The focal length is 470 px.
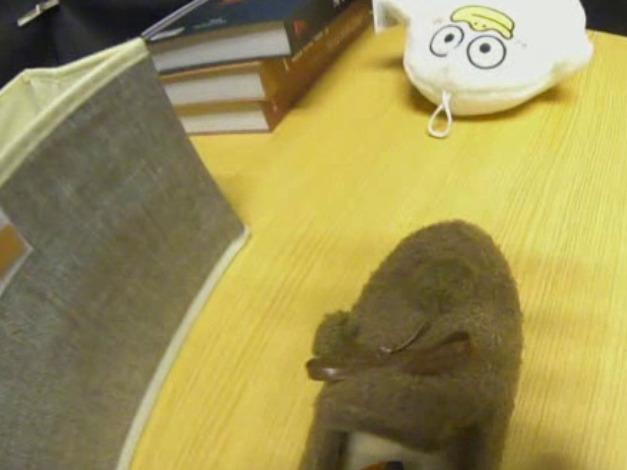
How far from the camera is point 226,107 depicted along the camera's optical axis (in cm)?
42.0

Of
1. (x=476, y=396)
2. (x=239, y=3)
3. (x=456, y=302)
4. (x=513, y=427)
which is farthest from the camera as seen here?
(x=239, y=3)

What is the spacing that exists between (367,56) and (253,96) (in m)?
0.185

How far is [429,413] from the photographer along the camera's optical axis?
0.136 m

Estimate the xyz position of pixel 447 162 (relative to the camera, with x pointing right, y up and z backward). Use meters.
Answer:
(0.100, 0.065, -0.349)

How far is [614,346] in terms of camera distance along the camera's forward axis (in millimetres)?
207

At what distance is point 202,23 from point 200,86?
70 millimetres

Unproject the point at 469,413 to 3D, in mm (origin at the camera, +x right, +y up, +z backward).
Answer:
(46, -66, -134)

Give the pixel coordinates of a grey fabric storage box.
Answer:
(57, 310)

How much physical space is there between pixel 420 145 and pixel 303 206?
11.0 centimetres

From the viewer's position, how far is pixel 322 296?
29.6 centimetres

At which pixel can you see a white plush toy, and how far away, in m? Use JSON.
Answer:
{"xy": [487, 39], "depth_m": 0.314}

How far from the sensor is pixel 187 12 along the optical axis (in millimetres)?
451

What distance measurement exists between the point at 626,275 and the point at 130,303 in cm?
30.0

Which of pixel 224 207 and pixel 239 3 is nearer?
pixel 224 207

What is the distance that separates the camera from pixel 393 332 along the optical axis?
0.167 meters

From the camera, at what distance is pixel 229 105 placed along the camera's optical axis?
416mm

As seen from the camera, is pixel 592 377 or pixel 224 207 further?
pixel 224 207

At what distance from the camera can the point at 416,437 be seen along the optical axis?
5.24 inches
